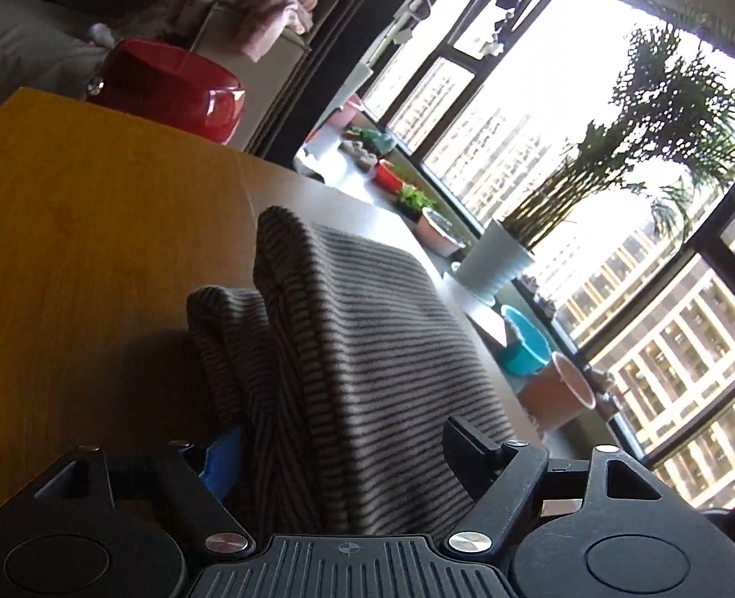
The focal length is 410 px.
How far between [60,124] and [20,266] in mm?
194

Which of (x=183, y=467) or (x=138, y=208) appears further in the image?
(x=138, y=208)

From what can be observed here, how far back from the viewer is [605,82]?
204.2 cm

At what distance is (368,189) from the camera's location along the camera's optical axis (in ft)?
8.53

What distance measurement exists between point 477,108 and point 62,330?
3194 mm

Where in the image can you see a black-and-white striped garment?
(346, 317)

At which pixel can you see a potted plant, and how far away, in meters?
(495, 262), 2.037 meters

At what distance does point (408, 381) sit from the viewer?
0.546 ft

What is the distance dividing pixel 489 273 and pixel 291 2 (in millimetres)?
1651

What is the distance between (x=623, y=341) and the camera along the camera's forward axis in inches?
73.00

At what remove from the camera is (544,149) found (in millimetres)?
2403

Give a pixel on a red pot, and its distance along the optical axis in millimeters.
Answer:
[169,89], 455 millimeters

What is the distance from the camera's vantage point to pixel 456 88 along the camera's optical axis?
2995mm

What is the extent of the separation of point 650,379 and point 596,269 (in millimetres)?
649

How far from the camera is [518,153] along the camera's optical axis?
8.366ft

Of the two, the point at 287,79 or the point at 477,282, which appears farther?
the point at 477,282

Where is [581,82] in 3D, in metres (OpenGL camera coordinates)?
(1.415, 1.434, -2.189)

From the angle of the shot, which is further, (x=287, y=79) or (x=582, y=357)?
(x=582, y=357)

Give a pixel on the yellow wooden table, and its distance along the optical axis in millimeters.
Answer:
[42, 233], 192 millimeters

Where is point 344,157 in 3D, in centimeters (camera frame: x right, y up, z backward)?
(-15.7, 102.0, -286.4)

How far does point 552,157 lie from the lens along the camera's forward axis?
7.711 ft
